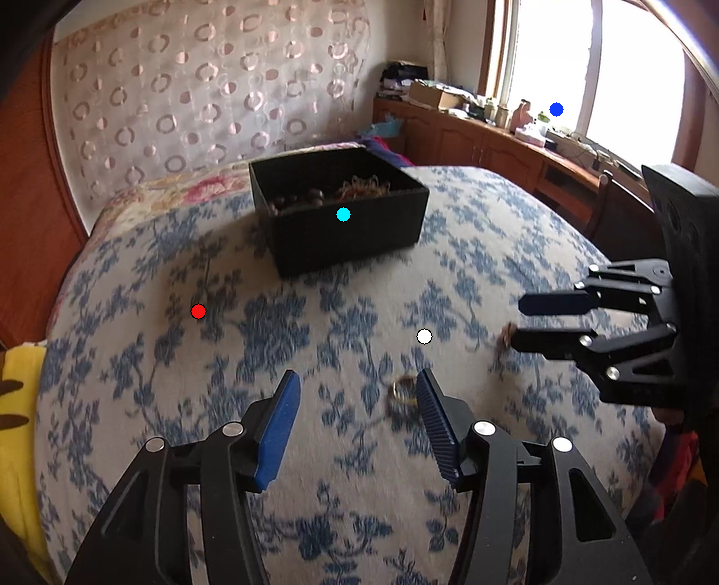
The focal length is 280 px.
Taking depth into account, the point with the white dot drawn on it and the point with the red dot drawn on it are 6.4 inches apart.
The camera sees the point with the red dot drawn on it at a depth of 7.1 inches.
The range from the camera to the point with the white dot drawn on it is 7.0 inches.
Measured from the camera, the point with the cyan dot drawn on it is 7.3 inches away.
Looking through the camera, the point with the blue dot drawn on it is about 41.8 inches away.
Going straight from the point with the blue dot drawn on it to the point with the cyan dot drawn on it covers 76.1 inches.
